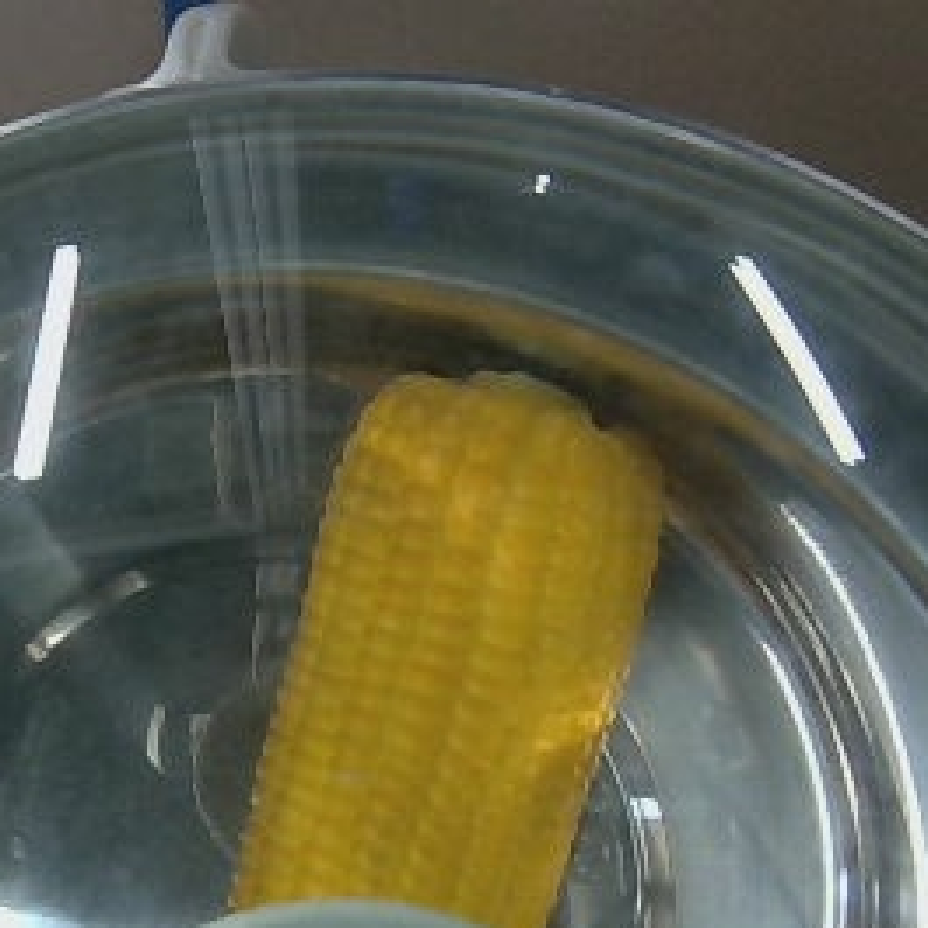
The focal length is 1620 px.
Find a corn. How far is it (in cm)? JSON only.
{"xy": [495, 523], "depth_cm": 23.0}
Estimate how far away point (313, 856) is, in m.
0.241
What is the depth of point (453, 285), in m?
0.208
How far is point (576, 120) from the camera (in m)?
0.189
